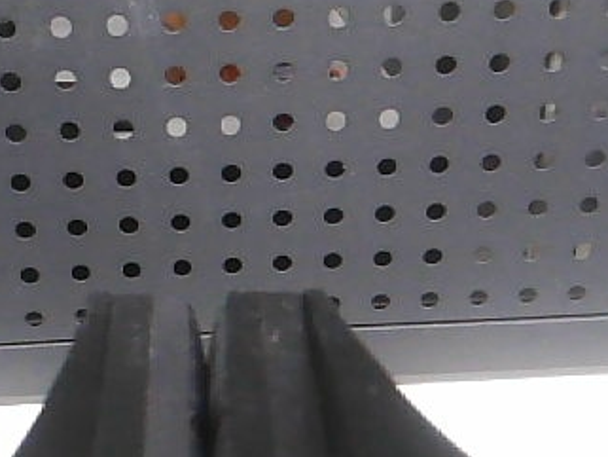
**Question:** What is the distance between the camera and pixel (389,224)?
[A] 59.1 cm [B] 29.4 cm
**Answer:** B

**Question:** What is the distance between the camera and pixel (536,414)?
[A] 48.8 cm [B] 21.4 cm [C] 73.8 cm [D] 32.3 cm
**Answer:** D

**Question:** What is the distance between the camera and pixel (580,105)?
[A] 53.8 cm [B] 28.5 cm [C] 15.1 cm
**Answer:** B

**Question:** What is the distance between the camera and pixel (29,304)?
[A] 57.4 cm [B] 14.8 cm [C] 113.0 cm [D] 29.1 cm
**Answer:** D

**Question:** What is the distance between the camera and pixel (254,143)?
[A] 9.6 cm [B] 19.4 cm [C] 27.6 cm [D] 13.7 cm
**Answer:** C

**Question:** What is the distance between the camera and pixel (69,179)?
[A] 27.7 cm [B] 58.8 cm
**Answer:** A

